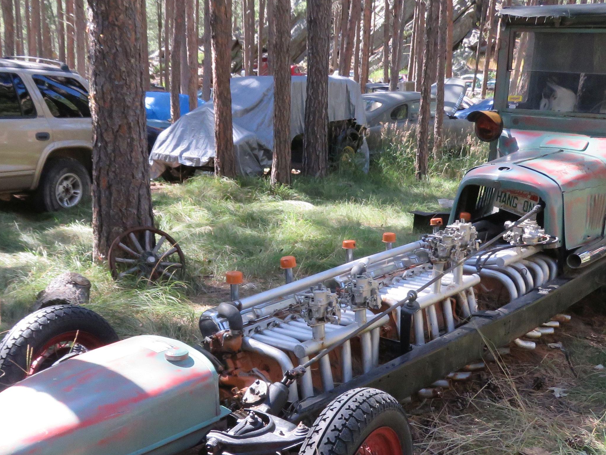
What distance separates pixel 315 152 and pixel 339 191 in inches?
47.8

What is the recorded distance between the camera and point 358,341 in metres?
3.65

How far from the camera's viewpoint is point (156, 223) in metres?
6.96

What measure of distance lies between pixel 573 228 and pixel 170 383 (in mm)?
3181

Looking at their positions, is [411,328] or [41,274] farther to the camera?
[41,274]

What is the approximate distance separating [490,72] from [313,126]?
2237 centimetres

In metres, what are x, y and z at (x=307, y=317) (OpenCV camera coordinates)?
(0.02, 0.43, 3.31)

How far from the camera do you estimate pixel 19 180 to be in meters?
8.56

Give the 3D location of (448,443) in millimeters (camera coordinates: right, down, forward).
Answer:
(789, 1171, 3701)

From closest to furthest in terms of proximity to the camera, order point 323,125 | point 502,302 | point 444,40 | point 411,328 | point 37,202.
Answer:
point 411,328, point 502,302, point 37,202, point 323,125, point 444,40

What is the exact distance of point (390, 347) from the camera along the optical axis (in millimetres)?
3843

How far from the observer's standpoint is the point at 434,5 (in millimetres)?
11496

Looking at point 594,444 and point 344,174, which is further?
point 344,174

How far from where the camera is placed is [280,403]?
8.91 ft

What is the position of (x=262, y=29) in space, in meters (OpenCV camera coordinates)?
(-1.48, -7.16, 26.48)

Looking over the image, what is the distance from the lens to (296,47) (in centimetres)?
3394

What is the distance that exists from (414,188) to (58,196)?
17.8 ft

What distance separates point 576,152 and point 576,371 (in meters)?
1.57

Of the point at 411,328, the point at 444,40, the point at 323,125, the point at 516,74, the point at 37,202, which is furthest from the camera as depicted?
the point at 444,40

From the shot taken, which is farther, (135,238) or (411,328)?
(135,238)

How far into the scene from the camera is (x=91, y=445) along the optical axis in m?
2.32

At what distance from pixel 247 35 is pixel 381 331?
22251 millimetres

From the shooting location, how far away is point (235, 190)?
10039 mm
